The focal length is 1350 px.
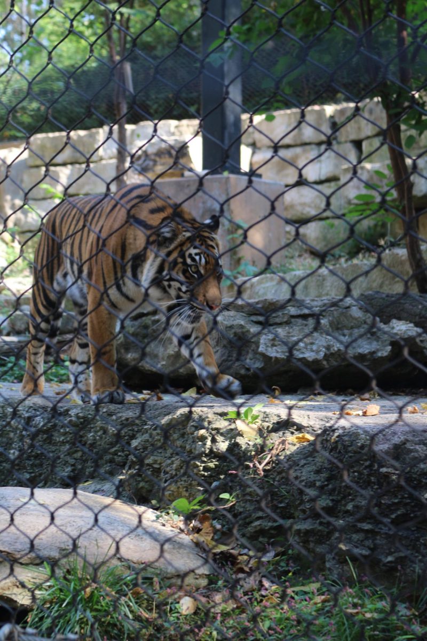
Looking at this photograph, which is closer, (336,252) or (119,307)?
(119,307)

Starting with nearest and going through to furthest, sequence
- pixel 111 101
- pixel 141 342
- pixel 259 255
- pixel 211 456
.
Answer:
pixel 211 456 → pixel 141 342 → pixel 259 255 → pixel 111 101

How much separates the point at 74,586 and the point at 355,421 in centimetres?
134

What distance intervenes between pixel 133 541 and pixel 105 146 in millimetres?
21249

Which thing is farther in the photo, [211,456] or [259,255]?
[259,255]

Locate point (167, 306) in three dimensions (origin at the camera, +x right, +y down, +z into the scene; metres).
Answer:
(-0.27, -0.08, 7.77)

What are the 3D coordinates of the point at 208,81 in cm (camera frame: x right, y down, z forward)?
(-5, -244, 1384)

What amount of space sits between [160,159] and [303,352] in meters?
14.3

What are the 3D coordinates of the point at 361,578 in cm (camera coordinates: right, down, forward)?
(50, 88, 459)

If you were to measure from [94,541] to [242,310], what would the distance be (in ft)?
14.4

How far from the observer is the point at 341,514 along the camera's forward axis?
4809 millimetres

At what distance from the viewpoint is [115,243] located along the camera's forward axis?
7.37 m

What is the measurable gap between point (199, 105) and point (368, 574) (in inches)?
812

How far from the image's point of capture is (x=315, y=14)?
882 cm

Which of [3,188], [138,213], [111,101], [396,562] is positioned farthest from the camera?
[3,188]

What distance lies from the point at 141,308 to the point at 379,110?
11640 mm

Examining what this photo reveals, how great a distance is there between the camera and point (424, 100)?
9.23 m

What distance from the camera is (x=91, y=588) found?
4348mm

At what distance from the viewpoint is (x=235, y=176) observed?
15164 millimetres

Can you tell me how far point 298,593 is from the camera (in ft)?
15.3

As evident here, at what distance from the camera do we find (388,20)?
25.6 ft

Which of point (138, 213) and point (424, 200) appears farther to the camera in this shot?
point (424, 200)

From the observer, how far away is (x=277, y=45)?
15.6 metres
